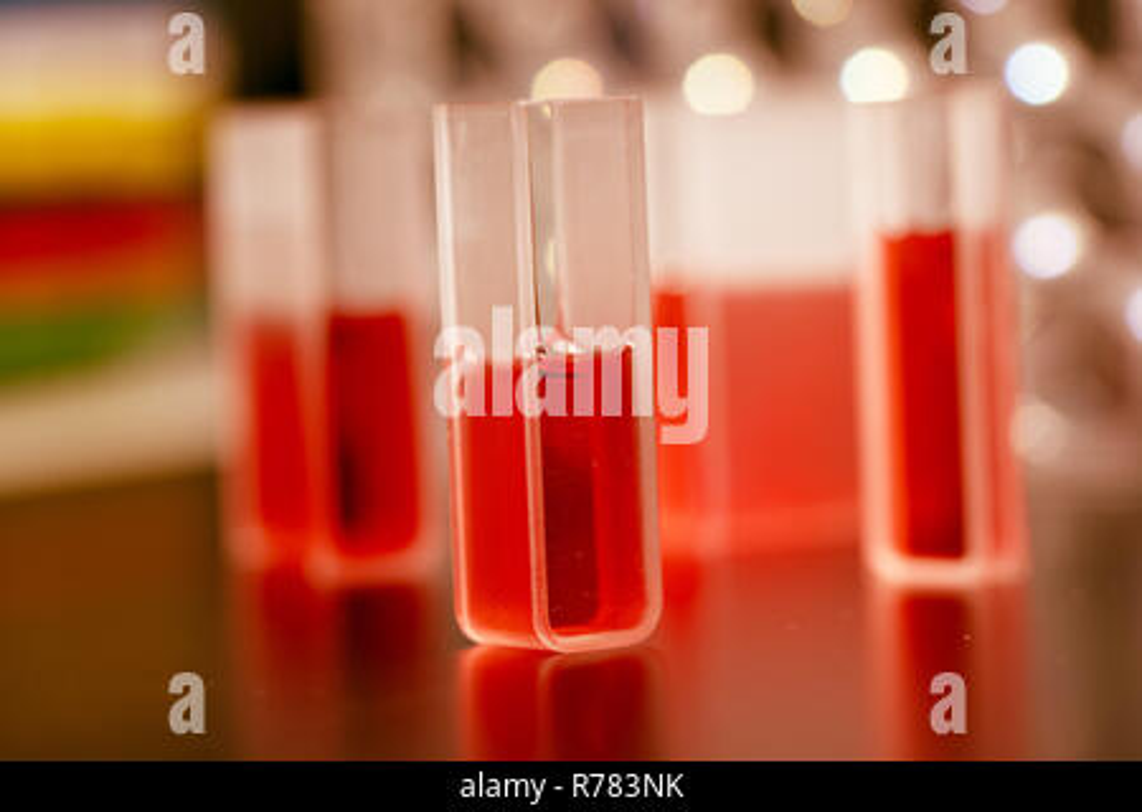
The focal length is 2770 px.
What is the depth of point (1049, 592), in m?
0.247
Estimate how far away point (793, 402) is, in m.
0.269
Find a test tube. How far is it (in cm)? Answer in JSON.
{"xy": [549, 374], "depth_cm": 22.3}
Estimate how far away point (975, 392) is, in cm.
24.6
